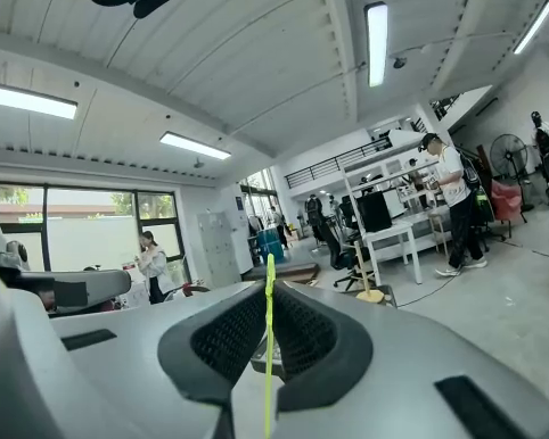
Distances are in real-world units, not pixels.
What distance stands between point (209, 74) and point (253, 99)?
709 millimetres

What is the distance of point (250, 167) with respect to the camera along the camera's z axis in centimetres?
396.1

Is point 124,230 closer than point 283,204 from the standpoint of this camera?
Yes

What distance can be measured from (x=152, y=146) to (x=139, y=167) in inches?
30.46

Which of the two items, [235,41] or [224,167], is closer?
[235,41]

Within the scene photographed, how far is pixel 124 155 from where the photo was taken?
208.7 cm

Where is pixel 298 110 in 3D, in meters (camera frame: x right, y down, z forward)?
(0.396, -1.719, 2.387)

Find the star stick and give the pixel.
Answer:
(269, 367)

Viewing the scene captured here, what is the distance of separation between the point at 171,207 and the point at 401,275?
4.425 meters

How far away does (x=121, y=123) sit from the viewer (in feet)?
4.871

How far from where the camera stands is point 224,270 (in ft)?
11.647

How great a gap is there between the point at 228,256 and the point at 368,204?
2.987 meters

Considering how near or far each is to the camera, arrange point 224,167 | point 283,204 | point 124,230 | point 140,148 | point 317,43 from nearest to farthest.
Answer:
point 317,43 → point 140,148 → point 124,230 → point 224,167 → point 283,204

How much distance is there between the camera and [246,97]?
183.2 cm

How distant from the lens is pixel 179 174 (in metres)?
3.402

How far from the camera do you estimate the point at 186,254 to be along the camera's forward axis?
11.545 ft

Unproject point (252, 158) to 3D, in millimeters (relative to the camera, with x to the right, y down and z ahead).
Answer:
(-518, -1409, 3792)

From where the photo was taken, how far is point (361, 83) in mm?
1936
